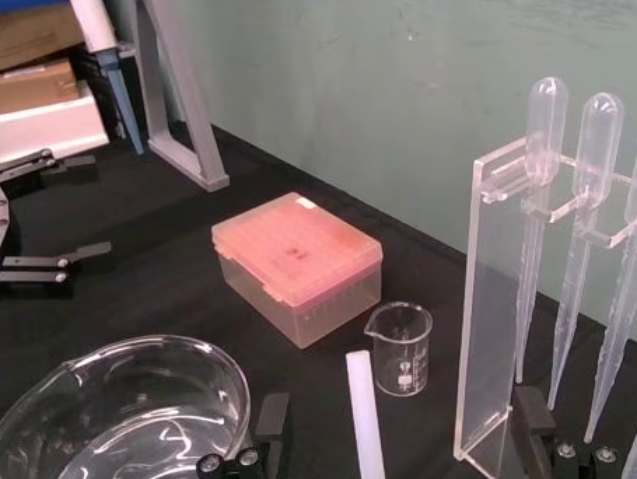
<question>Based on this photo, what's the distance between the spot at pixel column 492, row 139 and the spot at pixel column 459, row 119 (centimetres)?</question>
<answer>approximately 6.0 centimetres</answer>
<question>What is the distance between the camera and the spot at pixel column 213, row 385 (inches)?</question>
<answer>approximately 9.9 inches</answer>
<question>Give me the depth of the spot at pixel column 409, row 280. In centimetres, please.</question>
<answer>approximately 45.6 centimetres</answer>
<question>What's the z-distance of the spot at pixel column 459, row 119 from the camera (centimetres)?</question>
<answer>approximately 76.9 centimetres</answer>
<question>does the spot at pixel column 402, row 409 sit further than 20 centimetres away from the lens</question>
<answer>yes</answer>
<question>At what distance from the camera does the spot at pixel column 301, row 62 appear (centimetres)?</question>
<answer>approximately 102.7 centimetres</answer>
